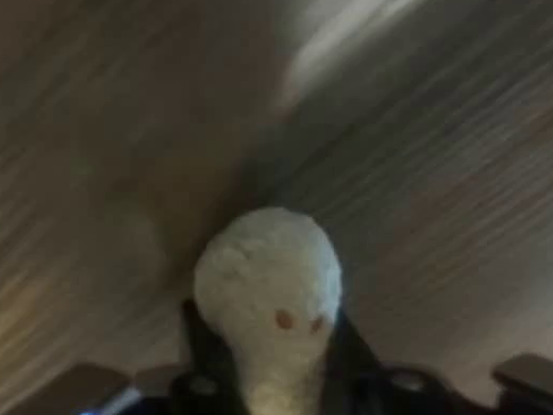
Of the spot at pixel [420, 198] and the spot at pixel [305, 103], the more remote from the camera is the spot at pixel [420, 198].
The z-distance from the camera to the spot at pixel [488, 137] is 17.0 cm.
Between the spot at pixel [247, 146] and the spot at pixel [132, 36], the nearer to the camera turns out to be the spot at pixel [132, 36].
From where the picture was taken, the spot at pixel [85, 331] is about 17.2 cm away.
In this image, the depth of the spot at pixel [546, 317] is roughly 21.5 cm.
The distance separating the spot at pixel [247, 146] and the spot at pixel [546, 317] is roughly 10.4 cm.
